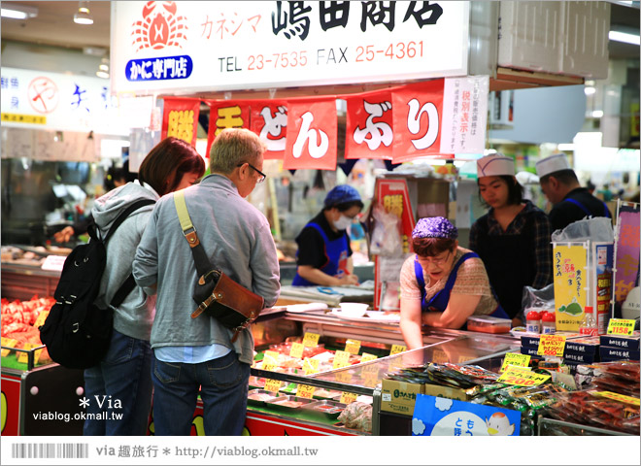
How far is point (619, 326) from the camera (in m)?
3.14
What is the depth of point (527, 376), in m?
2.85
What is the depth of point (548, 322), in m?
3.86
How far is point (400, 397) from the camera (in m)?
2.77
